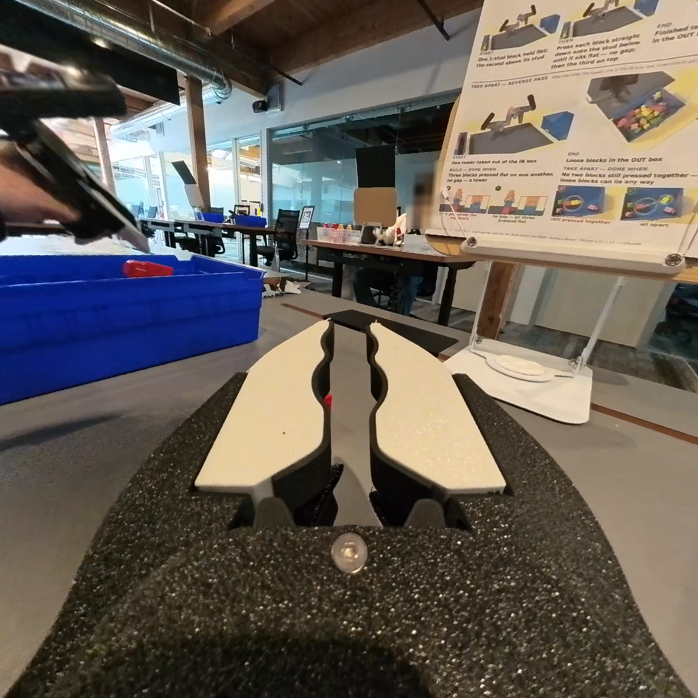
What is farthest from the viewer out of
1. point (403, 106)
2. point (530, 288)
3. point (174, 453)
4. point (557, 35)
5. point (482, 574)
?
point (403, 106)

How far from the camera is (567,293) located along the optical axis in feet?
10.410

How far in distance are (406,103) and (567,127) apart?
4.473m

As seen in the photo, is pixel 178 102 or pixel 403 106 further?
pixel 178 102

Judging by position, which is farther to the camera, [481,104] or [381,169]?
[381,169]

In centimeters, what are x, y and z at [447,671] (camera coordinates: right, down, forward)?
(1.2, 4.0, 3.7)

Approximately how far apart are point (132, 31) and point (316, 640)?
5586 mm

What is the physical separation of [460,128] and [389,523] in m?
0.473

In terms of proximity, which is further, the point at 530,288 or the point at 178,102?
the point at 178,102

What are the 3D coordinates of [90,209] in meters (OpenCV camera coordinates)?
(-0.274, -0.148, 0.315)

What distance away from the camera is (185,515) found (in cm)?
5.7

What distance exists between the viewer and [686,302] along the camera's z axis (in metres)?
3.277

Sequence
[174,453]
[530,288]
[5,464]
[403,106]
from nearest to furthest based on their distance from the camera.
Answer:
[174,453] → [5,464] → [530,288] → [403,106]

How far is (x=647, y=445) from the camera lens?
0.927 feet

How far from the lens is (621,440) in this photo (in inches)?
11.30

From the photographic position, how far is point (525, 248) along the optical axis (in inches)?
13.65

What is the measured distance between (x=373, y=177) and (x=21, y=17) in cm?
452.8

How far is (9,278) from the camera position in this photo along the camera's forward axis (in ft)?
1.211

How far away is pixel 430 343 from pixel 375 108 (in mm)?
4827

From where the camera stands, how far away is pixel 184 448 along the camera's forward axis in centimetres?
7.0

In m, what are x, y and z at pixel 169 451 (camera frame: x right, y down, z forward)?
(-0.042, 0.024, 0.070)

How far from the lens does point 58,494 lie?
18.3 centimetres

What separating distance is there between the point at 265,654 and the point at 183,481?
3.6 cm
